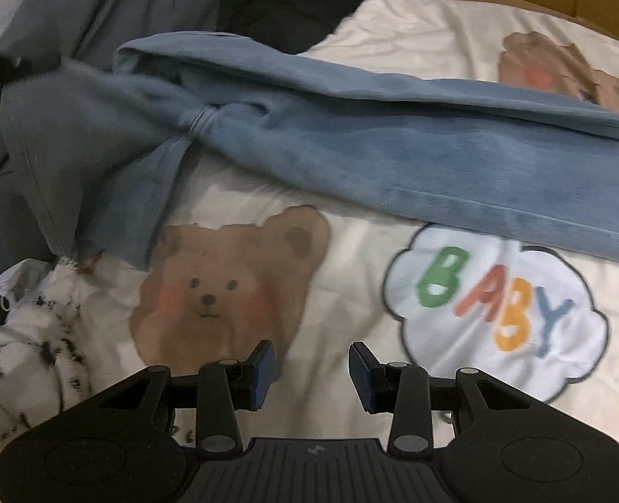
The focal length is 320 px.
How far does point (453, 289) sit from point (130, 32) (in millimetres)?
635

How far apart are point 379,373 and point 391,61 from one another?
1.267ft

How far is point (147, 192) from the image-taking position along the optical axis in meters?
0.349

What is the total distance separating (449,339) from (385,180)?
13.8cm

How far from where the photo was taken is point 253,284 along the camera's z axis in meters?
0.292

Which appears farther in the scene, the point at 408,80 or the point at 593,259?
the point at 408,80

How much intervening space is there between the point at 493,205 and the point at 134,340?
1.233 feet

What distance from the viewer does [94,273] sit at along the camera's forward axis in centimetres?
38.8

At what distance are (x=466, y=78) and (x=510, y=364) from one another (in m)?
0.295

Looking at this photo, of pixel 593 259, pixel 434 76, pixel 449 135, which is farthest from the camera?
pixel 434 76

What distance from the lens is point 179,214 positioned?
0.367m

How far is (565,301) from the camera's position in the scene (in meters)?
0.178

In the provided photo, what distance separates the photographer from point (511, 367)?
0.176 meters

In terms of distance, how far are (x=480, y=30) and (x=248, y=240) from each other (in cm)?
41.3

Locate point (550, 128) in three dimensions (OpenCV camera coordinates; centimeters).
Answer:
(22.2, -12.0, 23.2)

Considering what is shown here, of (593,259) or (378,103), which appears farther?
(378,103)

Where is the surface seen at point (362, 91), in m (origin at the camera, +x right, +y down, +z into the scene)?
(0.047, -0.146, 0.274)

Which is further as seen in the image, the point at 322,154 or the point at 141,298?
the point at 141,298

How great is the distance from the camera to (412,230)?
0.833 feet

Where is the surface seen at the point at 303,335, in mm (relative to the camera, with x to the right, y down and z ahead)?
(-5, 65, 251)

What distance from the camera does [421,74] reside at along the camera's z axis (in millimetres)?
328

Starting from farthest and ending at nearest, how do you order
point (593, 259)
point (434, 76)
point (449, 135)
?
point (434, 76) > point (449, 135) > point (593, 259)

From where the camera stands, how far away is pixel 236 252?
320mm
